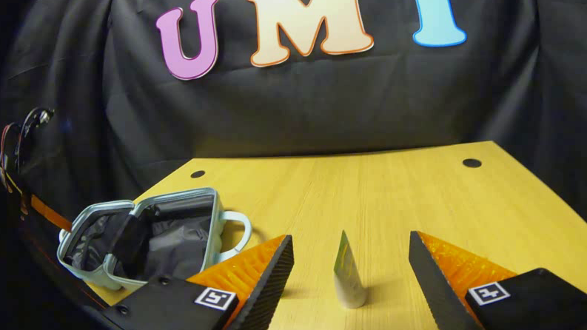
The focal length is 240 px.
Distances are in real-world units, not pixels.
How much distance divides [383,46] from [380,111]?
230mm

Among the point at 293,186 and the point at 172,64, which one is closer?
the point at 293,186

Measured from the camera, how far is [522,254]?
236 millimetres

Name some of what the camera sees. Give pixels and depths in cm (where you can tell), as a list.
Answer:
- pale skin care tube [347,275]
- table [394,186]: 55.2 cm

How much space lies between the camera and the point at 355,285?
0.859ft

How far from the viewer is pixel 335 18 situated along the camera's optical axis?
584 mm

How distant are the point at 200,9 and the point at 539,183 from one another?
121.3cm

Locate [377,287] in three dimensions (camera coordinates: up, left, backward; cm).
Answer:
(-22.7, -11.6, -32.0)

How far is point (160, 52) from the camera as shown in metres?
0.753

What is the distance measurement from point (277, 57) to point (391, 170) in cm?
51.7

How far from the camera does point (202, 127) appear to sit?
33.30 inches

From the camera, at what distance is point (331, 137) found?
749 millimetres

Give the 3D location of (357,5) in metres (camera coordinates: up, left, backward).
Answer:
(0.543, -0.167, -0.552)

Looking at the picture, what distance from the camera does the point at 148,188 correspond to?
104.9 centimetres

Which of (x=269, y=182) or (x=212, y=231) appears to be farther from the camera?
(x=269, y=182)

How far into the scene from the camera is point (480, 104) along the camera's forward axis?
0.585 meters

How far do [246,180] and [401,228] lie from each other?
0.455 m

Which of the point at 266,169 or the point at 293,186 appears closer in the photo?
the point at 293,186
